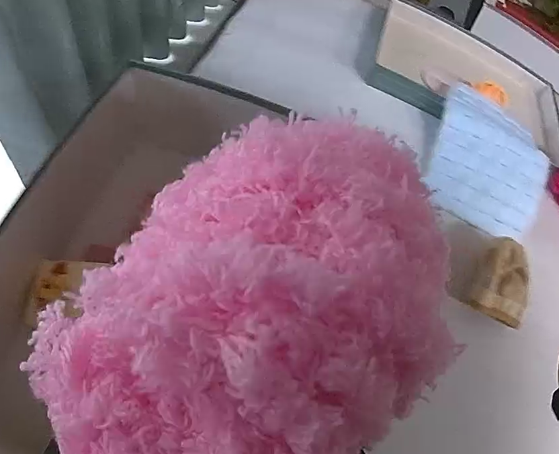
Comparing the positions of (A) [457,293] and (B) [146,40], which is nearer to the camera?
(A) [457,293]

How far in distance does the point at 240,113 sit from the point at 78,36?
0.73 metres

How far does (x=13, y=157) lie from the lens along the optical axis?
0.81 m

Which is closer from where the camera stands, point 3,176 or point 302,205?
point 302,205

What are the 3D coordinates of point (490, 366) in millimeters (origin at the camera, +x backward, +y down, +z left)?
(-336, 118, -202)

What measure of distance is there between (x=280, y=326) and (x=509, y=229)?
1.377 ft

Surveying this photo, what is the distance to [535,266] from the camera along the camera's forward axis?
407 mm

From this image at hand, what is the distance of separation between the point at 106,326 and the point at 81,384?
13mm

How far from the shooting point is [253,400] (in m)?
0.06

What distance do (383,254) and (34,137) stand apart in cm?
91.4

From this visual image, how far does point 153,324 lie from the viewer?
6.9cm

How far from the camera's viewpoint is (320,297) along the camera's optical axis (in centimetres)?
7.0

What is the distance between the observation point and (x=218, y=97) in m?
0.29

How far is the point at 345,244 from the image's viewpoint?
3.02 inches

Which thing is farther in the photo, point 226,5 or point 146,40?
point 226,5

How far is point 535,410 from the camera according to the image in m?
0.32

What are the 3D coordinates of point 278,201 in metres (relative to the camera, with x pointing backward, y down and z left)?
(-0.082, -0.005, 0.000)

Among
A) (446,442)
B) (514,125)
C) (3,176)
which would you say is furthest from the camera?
(3,176)

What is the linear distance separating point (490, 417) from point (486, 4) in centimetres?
173.4

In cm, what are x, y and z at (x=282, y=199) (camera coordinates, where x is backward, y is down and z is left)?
(-8.3, -0.6, -0.1)

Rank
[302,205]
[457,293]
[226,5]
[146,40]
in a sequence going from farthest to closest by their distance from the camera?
[226,5]
[146,40]
[457,293]
[302,205]

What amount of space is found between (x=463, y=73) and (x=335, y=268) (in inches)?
22.78

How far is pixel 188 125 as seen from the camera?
1.083 feet
